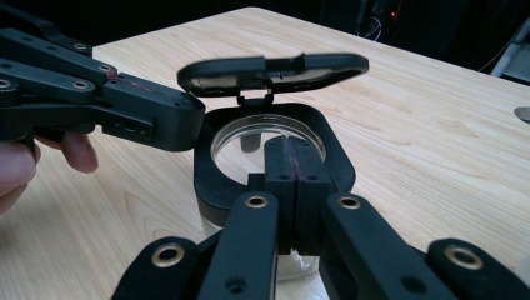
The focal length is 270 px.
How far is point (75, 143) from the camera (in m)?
0.135
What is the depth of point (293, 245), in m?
0.083
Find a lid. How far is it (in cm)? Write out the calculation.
Location: (218, 78)
Opposite edges: (178, 80), (367, 68)
Size in pixels = sqrt((367 - 178)**2 + (80 - 68)**2) = 189 px
Physical size ~ 9.4 cm
Depth = focal length * physical size / size in pixels = 270 * 9.4 / 189 = 13.4 cm
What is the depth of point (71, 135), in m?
0.135
